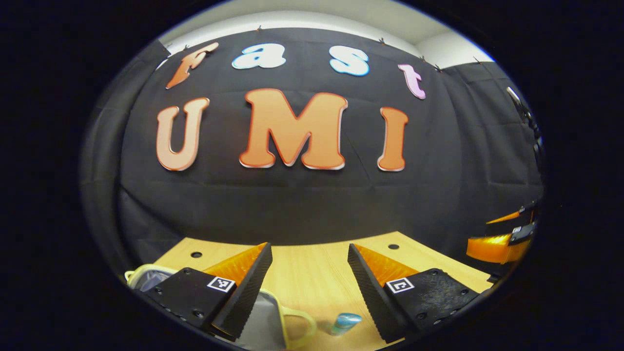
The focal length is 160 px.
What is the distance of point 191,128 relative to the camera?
0.452 meters

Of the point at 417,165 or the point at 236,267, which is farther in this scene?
the point at 417,165

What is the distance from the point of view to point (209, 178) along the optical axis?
0.518m

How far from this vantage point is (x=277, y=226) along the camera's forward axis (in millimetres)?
621

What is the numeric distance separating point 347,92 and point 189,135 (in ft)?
2.180

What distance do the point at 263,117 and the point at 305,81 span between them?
0.227 metres

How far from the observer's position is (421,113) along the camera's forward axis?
0.624 meters

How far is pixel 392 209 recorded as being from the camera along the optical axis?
715mm

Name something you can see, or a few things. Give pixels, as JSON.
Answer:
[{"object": "small tube", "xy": [344, 322]}]

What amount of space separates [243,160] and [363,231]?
2.156ft

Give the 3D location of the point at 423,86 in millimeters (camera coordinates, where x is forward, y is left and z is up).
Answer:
(589, -674, 625)

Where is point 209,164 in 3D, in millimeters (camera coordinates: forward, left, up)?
(502, 385, 62)

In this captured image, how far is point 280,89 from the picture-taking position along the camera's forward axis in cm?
48.2

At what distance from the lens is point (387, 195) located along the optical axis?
2.258ft

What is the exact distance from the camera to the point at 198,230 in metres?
0.562

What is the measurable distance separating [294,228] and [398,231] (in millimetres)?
605

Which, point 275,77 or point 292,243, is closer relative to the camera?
point 275,77

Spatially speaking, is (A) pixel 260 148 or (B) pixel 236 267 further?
(A) pixel 260 148
